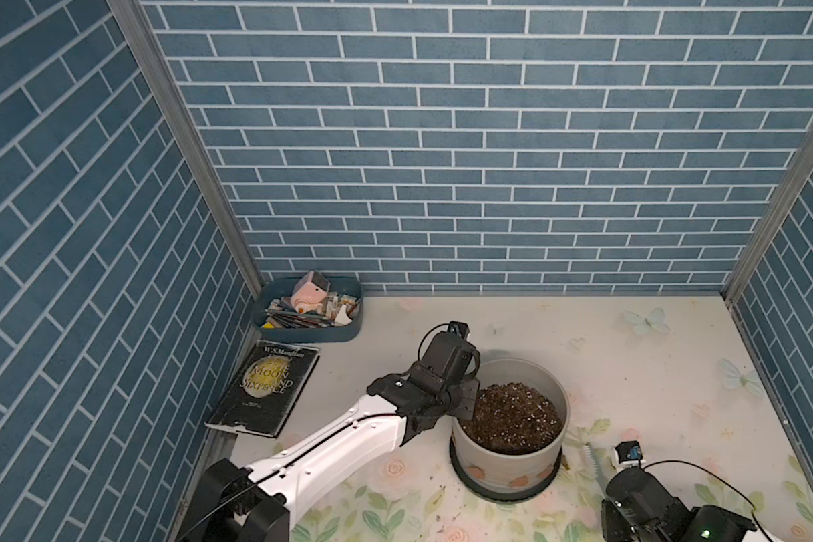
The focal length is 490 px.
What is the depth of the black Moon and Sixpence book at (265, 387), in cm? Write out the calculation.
True size ~ 21.9 cm
Endpoints: (239, 431), (291, 343)
Size in the image = sqrt((291 - 239)**2 + (431 - 343)**2) = 102 px
Distance from the camera = focal length * true size / size in the image = 490 * 21.9 / 102 = 105.2 cm
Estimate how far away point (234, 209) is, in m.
1.076
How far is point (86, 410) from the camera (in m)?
0.705
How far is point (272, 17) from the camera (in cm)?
79.8
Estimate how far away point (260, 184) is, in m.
1.030
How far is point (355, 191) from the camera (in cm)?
104.4
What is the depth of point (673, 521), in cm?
62.7
